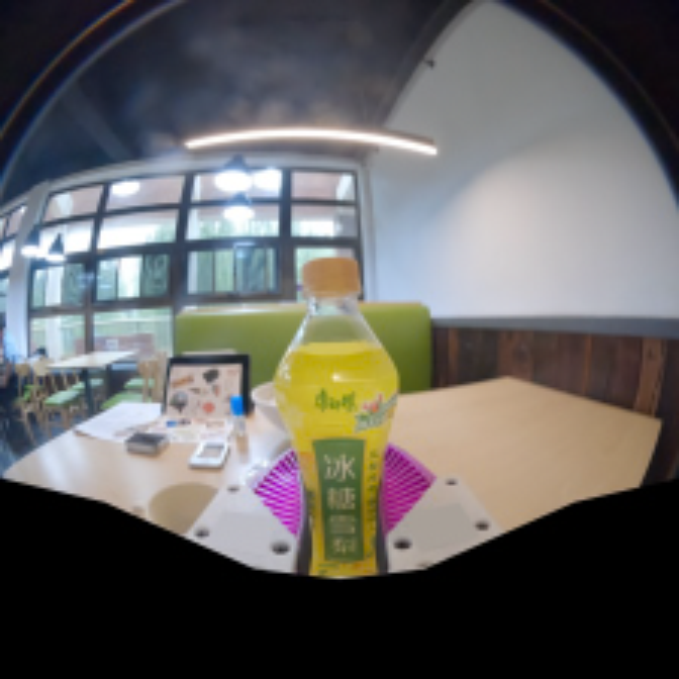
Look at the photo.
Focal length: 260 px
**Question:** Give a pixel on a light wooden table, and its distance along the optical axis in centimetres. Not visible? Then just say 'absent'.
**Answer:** (516,425), 42 centimeters

